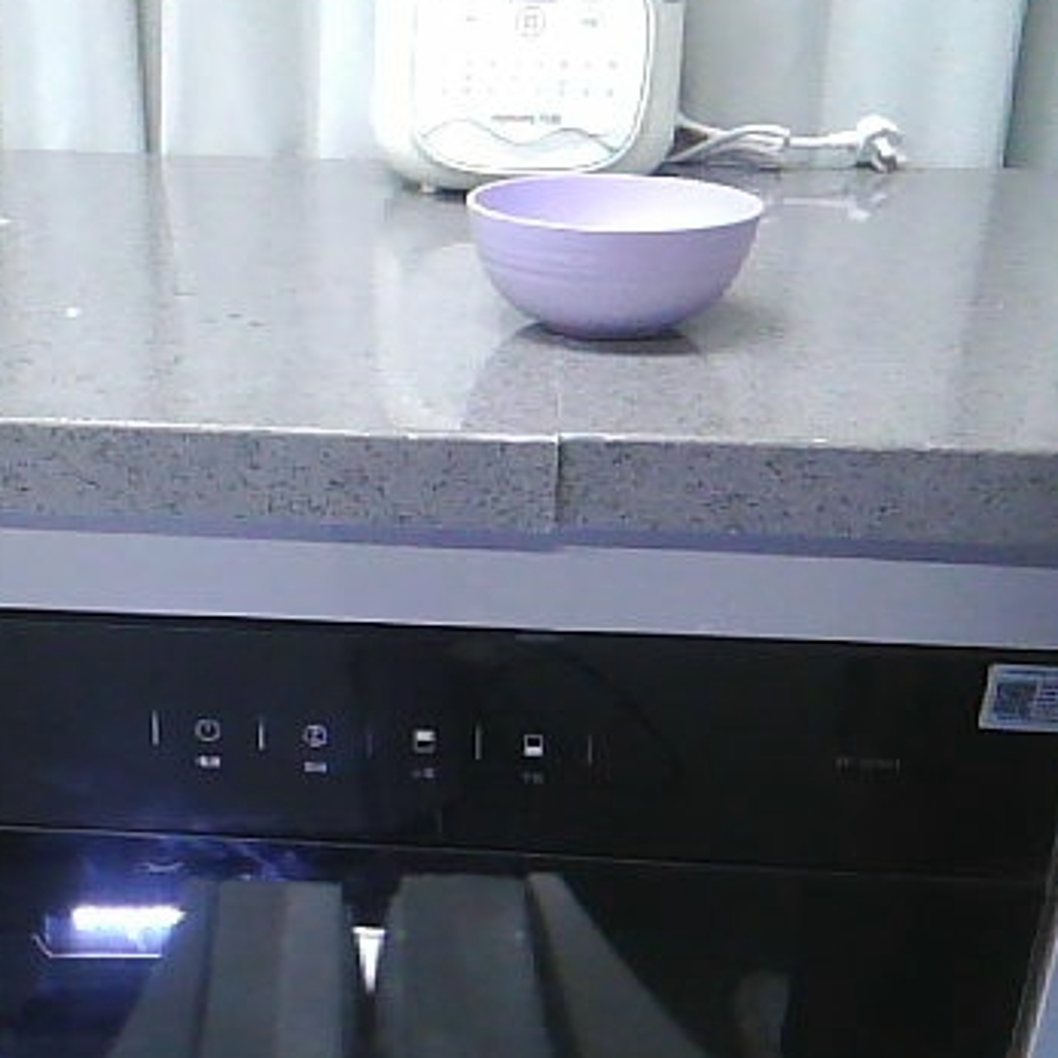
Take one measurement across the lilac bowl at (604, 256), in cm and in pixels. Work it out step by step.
Physical size ~ 11.7 cm
Endpoints: (480, 256), (745, 256)
Apparent size = 745 - 480 = 265 px
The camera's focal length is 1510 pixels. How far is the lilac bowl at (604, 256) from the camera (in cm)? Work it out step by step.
Depth = focal length * physical size / apparent size = 1510 * 11.7 / 265 = 66.7 cm
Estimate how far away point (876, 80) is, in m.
1.11
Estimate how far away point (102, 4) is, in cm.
114.3
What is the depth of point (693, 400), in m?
0.61
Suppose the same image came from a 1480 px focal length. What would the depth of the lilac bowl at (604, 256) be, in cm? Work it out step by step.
Depth = focal length * physical size / apparent size = 1480 * 11.7 / 265 = 65.3 cm
